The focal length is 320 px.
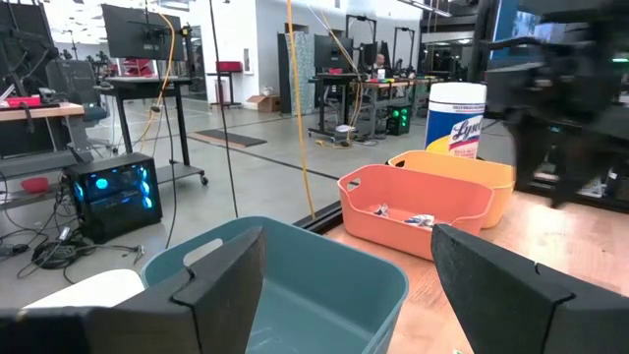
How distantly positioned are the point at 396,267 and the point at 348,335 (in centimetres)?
8.5

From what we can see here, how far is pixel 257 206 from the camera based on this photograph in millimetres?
2147

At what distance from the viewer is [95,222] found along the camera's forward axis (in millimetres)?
1746

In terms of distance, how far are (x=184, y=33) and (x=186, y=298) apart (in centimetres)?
229.3

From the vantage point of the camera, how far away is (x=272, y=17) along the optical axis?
4727 mm

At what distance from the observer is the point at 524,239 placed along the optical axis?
18.68 inches

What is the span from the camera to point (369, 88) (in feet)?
12.65

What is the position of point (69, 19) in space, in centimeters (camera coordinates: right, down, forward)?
(-248.5, -161.6, 315.5)

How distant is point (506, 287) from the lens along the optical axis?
6.9 cm

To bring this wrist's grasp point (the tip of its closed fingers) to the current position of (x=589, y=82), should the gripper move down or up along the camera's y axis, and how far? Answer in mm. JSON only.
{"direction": "up", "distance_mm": 95}

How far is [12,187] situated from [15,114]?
3.681ft

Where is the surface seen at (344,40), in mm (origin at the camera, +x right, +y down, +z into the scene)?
(357, -1826, 4151)

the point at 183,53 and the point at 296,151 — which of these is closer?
the point at 183,53

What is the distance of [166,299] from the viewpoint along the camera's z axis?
0.198ft

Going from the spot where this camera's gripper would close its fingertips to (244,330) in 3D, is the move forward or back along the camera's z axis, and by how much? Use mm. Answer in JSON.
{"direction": "back", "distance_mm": 25}

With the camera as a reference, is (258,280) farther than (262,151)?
No

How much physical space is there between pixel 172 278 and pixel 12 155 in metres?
2.38

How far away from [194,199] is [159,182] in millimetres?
259

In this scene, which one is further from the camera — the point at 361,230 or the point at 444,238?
the point at 361,230

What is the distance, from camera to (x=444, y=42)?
14.757 ft

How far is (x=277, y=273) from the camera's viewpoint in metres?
0.35

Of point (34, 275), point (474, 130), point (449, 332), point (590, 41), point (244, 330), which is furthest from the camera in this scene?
point (34, 275)

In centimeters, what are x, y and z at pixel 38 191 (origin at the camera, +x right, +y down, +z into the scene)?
(-192.6, 7.5, 217.6)

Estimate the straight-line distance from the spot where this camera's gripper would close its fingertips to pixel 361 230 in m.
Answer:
0.35

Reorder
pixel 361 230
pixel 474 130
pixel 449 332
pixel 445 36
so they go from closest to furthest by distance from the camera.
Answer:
pixel 449 332 → pixel 361 230 → pixel 474 130 → pixel 445 36

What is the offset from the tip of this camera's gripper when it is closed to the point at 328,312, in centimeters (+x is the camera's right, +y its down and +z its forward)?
(0.1, 11.3, 20.9)

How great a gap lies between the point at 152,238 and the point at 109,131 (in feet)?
6.39
